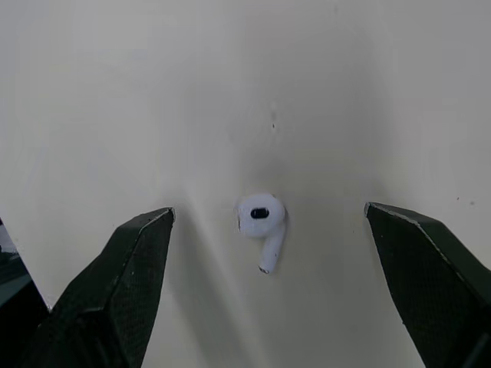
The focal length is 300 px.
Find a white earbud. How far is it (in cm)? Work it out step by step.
Pixel: (261, 212)
Opposite edges: (260, 194), (264, 272)
Size in pixels = √((264 − 260)² + (272 − 194)²) = 78 px
Physical size ≈ 3.1 cm
Depth = focal length × physical size / size in pixels = 300 × 3.1 / 78 = 11.9 cm
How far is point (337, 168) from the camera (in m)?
0.11
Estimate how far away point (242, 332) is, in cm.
12.5
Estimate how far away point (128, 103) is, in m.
0.11
